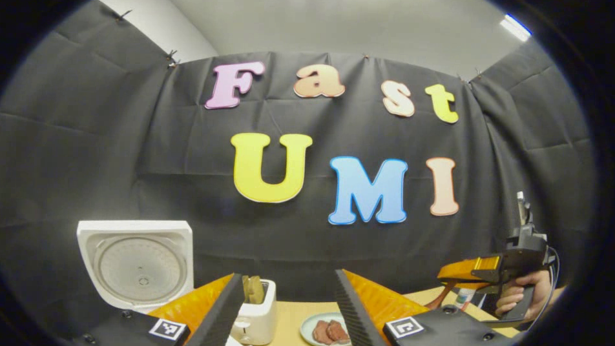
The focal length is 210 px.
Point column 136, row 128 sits 31.5 inches from the camera.
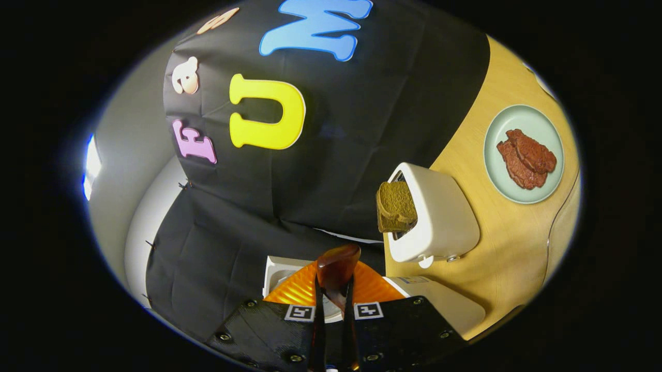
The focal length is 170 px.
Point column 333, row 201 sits 28.0 inches from the camera.
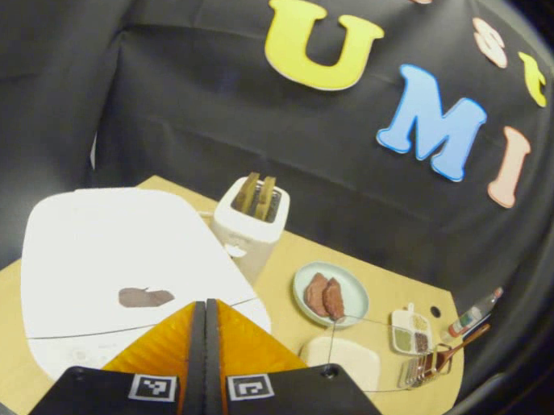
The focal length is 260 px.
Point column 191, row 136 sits 31.1 inches from the camera.
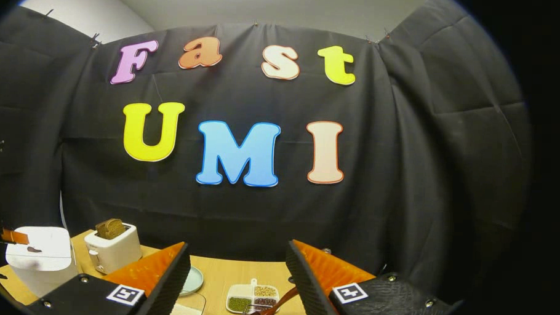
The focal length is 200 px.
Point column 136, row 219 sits 27.7 inches from the camera.
